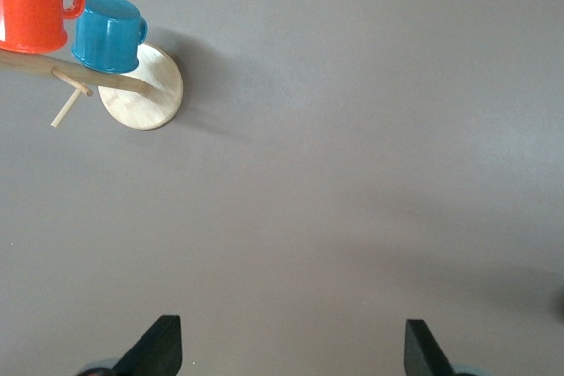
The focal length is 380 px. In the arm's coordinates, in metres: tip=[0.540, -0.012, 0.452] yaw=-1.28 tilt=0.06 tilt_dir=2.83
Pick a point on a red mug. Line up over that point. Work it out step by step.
Red mug: pixel (34, 6)
Where the gripper would land: (320, 196)
Offset right in the picture ≈ -0.230 m
Offset up in the picture ≈ 0.204 m
Picture right, in the arm's axes = (cos(yaw), sin(yaw)) = (cos(-1.28), sin(-1.28)) = (0.287, -0.958)
Picture up, in the arm's axes = (-sin(yaw), cos(yaw)) = (0.958, 0.287)
Move = offset right × picture right + offset up × picture up = -0.230 × (0.287, -0.958) + 0.204 × (0.958, 0.287) = (0.129, 0.279) m
Target = tip + move = (0.540, -0.012) + (0.129, 0.279) = (0.669, 0.267) m
Length of the move = √(0.129² + 0.279²) = 0.307 m
Lined up before the move (within 0.02 m)? 0.307 ≥ 0.02, so no
